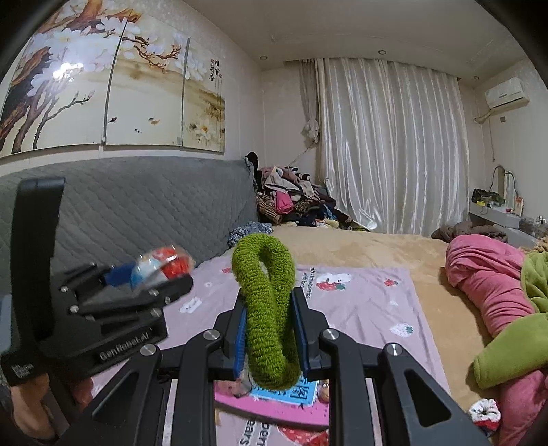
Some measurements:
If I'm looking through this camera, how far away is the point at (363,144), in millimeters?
2178
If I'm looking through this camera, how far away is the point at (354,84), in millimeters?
1990
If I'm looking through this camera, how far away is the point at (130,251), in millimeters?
714
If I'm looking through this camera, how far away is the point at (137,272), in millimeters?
156
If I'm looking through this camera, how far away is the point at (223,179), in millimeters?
1453
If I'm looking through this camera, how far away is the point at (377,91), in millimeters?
1924
